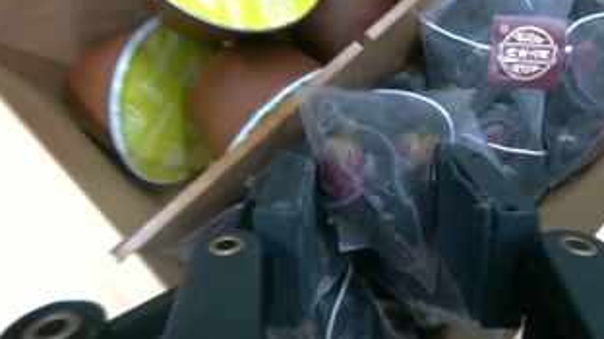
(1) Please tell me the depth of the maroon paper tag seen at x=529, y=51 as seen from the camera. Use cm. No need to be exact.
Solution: 12
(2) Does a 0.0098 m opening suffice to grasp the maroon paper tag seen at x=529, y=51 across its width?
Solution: no
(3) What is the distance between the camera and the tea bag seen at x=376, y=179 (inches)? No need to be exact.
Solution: 3
